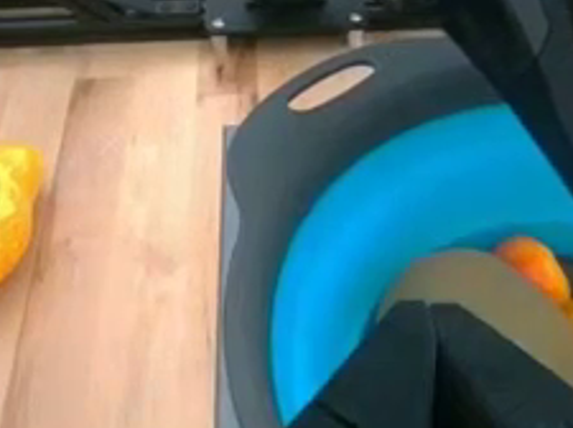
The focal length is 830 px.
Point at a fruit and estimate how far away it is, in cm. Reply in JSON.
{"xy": [525, 253], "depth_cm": 27.3}
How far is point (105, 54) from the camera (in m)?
0.642
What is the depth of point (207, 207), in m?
0.533
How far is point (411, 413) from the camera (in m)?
0.072
